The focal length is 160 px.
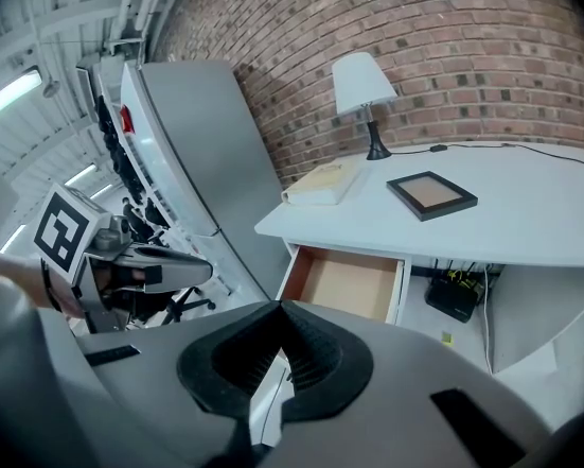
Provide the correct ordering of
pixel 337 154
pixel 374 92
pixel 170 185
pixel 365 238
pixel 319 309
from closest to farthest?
pixel 319 309 → pixel 365 238 → pixel 374 92 → pixel 170 185 → pixel 337 154

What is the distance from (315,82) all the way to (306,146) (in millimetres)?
327

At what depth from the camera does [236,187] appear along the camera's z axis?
0.74 meters

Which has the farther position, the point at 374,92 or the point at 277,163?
the point at 277,163

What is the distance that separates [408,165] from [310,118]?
0.54 m

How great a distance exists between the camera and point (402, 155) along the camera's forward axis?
457mm

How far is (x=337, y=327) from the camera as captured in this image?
0.07 m

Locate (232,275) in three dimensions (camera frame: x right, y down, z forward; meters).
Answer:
(-0.362, 0.258, 0.940)

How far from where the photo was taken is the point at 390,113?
486 mm

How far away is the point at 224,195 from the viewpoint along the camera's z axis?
689 millimetres

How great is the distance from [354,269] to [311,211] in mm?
230

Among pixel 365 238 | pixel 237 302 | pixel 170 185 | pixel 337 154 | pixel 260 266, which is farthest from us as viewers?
pixel 237 302

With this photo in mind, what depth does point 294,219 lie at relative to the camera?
370mm

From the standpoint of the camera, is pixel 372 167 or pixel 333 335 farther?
pixel 372 167

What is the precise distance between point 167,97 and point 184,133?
0.18 meters

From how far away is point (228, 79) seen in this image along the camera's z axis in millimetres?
596

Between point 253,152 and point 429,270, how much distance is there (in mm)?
1196

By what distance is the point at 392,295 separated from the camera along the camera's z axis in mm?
289

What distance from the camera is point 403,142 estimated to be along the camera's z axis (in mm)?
534

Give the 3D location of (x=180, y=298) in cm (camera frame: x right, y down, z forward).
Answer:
(-101.6, 61.5, 125.5)

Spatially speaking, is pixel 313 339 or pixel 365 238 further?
pixel 365 238

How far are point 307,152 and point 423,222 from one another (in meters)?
0.75

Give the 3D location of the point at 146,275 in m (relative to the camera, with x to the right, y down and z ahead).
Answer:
(-0.131, 0.040, 0.113)
